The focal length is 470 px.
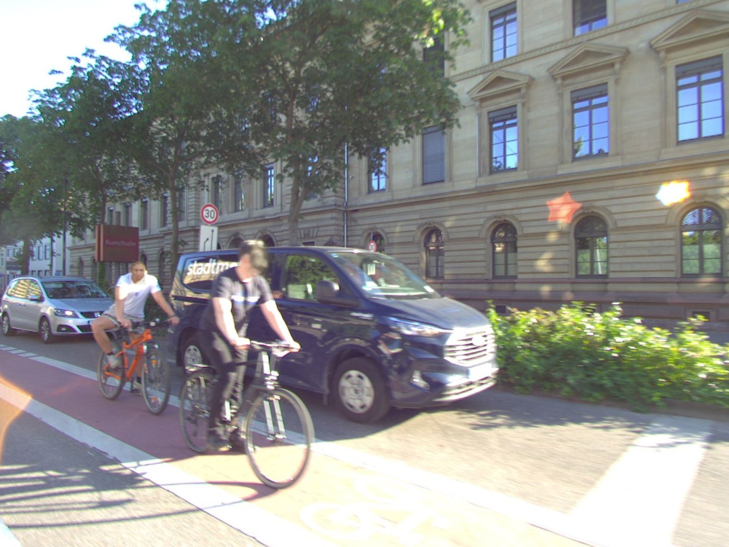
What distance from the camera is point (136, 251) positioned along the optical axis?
16744 mm

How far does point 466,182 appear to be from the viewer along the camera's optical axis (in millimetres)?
21735

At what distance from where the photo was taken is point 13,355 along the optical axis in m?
9.60

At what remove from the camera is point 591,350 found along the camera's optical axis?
627 cm

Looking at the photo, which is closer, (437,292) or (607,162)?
(437,292)

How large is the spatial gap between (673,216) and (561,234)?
3675mm

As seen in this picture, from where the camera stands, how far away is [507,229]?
20.9 m

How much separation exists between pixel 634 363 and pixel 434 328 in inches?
116

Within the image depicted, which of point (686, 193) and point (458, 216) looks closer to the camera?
point (686, 193)

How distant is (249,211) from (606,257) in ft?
68.1

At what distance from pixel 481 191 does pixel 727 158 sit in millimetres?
8356

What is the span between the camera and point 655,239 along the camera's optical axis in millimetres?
17126

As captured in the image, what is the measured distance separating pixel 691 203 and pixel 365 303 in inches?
650

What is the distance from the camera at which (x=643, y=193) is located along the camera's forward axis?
17.4 m

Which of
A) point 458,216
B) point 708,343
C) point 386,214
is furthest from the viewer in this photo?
point 386,214

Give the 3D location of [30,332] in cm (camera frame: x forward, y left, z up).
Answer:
(1164, 866, -148)

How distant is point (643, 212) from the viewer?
17406 millimetres

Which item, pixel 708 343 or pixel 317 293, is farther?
pixel 708 343

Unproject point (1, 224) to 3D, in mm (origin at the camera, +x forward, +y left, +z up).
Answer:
(25068, 20337, 2703)

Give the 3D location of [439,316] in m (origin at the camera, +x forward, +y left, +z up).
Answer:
(4.86, -0.77, -0.43)

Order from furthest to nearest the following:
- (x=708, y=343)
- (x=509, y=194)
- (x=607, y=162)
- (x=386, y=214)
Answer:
(x=386, y=214) → (x=509, y=194) → (x=607, y=162) → (x=708, y=343)

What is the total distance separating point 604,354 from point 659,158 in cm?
1425

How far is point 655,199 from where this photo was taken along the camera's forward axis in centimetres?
1716
